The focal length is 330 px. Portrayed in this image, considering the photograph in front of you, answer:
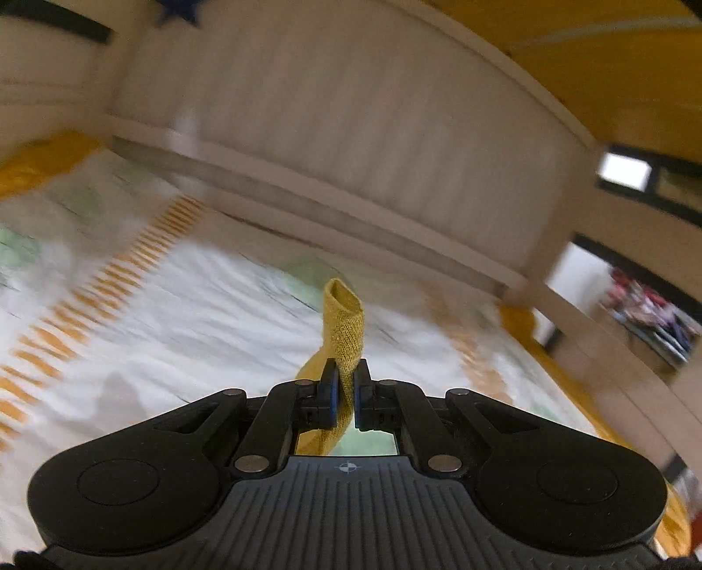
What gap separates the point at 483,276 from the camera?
52.32 inches

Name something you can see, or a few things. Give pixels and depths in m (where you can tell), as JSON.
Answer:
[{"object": "mustard garment", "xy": [347, 326]}, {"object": "bedsheet", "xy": [184, 315], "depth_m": 0.549}]

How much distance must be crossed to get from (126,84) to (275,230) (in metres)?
0.82

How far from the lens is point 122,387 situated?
0.35 m

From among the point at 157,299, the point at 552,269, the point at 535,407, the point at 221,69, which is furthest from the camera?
the point at 552,269

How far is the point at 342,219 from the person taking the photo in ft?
3.81

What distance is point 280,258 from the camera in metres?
0.92

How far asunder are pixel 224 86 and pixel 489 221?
3.750 ft

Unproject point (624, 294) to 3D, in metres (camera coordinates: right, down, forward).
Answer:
(1.415, 0.012, 1.213)

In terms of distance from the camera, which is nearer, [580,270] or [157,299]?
[157,299]

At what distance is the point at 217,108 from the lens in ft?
3.02

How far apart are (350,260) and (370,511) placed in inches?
41.04

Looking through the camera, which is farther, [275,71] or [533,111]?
[533,111]

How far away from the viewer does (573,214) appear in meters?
1.15

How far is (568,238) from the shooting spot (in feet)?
3.80

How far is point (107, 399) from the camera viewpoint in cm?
31.7

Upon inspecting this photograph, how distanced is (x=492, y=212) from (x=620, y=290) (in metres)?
0.88

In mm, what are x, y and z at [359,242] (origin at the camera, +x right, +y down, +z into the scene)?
(47, -181, 1169)
